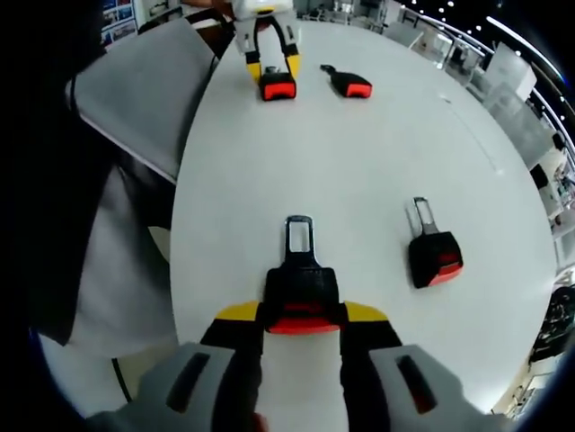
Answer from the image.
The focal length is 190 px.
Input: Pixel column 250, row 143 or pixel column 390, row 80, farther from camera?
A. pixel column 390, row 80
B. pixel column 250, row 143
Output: A. pixel column 390, row 80
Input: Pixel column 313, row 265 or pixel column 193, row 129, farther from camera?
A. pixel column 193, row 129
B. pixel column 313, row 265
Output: A. pixel column 193, row 129
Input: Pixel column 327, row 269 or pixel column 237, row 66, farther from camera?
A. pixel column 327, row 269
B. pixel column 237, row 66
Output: B. pixel column 237, row 66
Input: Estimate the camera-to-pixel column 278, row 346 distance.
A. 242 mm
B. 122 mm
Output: B. 122 mm
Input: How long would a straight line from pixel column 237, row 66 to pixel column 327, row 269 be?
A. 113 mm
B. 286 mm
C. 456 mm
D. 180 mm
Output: C. 456 mm
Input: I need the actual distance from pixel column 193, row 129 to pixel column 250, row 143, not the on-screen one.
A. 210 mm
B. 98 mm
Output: B. 98 mm
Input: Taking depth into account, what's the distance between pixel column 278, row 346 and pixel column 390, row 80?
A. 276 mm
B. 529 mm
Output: B. 529 mm
